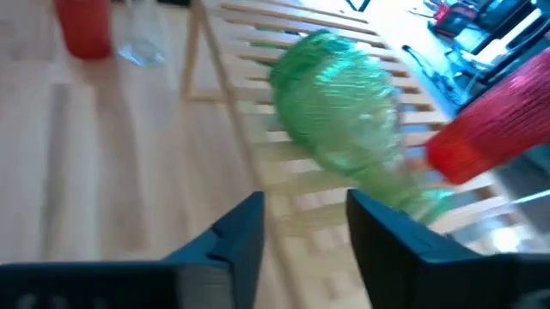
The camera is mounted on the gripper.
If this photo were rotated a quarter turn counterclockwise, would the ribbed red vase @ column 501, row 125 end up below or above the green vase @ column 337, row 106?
above

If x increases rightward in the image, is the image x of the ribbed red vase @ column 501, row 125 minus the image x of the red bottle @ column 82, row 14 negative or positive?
positive

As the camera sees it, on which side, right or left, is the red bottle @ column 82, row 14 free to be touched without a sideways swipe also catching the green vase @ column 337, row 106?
left

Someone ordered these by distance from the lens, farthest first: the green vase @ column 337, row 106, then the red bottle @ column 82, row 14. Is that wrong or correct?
wrong

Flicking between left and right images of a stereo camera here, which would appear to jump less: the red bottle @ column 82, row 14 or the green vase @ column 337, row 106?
the red bottle

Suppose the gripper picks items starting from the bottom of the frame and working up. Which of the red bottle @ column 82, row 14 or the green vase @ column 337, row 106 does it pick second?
the red bottle

